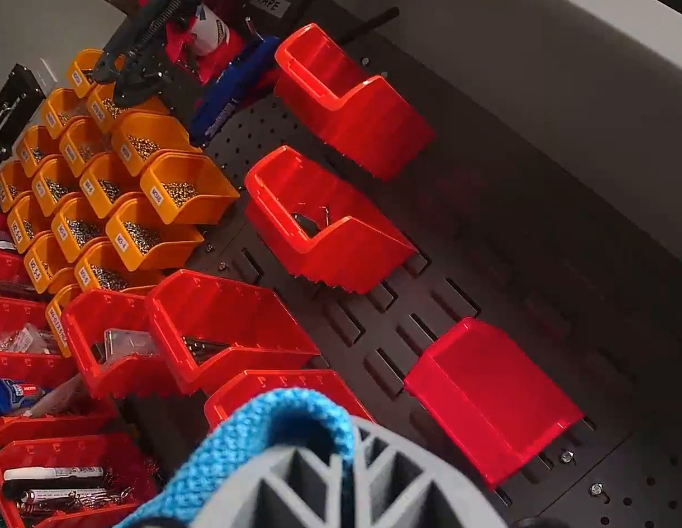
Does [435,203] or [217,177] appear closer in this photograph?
[435,203]

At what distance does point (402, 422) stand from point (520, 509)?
13.6 cm

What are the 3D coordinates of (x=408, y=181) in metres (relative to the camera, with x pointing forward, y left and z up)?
(0.583, -0.072, 0.090)

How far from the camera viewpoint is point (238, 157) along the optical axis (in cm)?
71.3

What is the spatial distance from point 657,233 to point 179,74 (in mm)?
680

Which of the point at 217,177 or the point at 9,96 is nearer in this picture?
the point at 217,177

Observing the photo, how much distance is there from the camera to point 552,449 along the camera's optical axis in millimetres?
461

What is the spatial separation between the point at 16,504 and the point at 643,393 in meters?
0.62

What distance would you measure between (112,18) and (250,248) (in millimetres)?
843

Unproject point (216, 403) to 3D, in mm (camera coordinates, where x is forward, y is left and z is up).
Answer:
(443, 103, -115)

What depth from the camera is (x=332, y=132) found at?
0.48 meters

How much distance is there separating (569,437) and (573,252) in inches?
6.53

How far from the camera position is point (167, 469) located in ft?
2.15

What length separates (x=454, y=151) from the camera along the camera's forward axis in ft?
1.86

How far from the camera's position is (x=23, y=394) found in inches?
24.81

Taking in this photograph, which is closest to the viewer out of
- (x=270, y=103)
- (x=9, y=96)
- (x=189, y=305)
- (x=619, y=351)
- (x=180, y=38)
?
(x=619, y=351)

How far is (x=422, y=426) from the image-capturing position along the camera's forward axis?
52.0 cm

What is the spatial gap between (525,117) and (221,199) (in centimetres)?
38.4

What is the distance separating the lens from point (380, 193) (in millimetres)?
597

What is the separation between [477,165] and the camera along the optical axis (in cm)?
55.1

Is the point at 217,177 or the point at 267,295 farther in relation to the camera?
the point at 217,177

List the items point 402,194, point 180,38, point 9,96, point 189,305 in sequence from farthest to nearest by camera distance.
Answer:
point 9,96 > point 180,38 > point 402,194 > point 189,305

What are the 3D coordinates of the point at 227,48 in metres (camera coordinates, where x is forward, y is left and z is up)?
(0.700, 0.148, 0.281)
